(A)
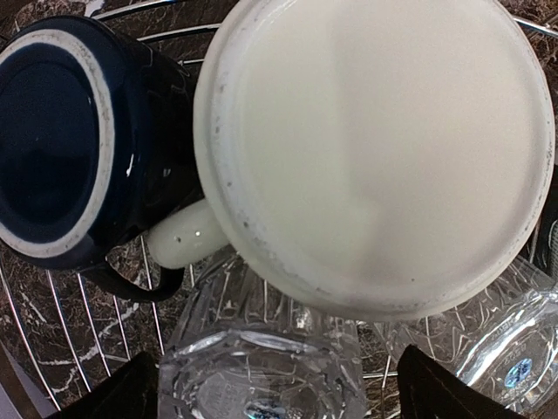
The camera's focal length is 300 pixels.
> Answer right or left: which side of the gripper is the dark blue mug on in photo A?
left
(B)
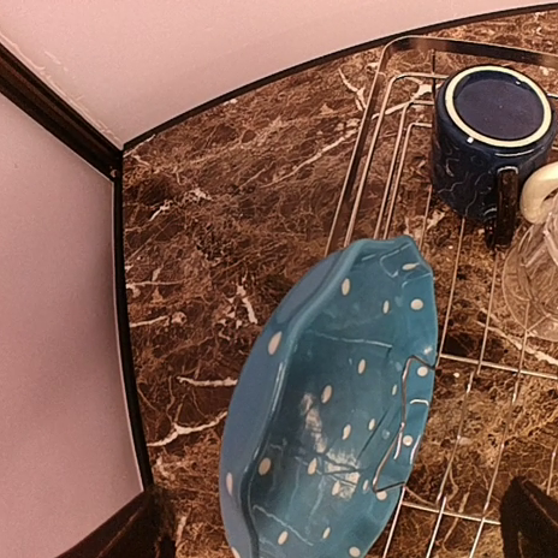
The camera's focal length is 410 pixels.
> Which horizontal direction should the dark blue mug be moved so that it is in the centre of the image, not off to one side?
left
